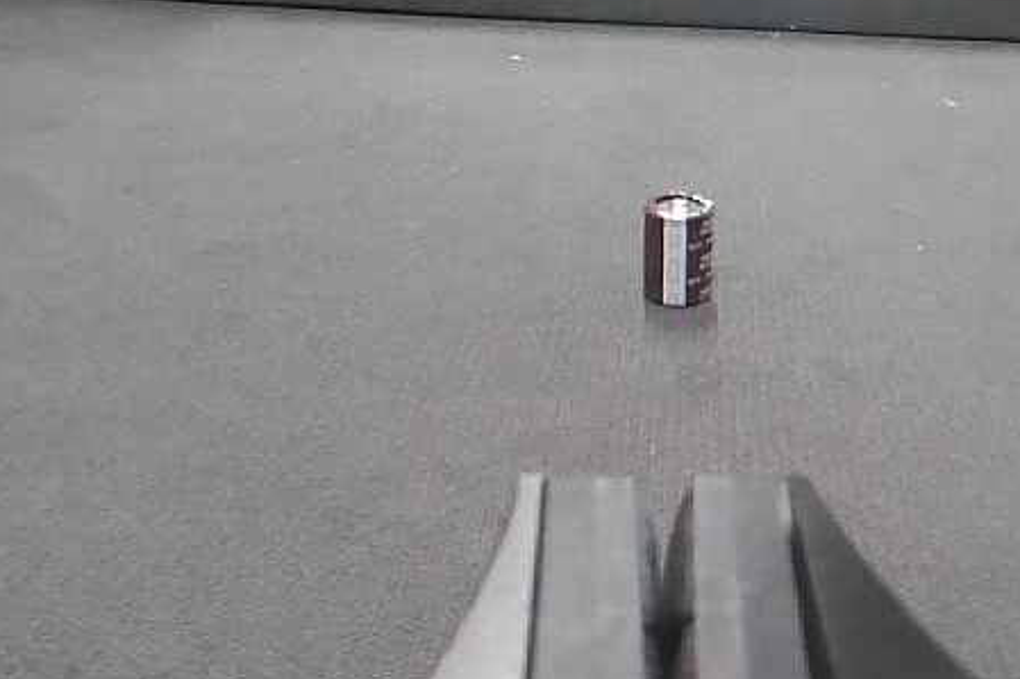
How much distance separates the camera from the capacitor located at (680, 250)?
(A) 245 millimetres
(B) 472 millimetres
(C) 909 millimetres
(B)
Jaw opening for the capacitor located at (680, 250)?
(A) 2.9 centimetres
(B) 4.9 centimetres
(A)
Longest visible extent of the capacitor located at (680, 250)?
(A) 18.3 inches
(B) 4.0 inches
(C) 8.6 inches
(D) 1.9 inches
(D)
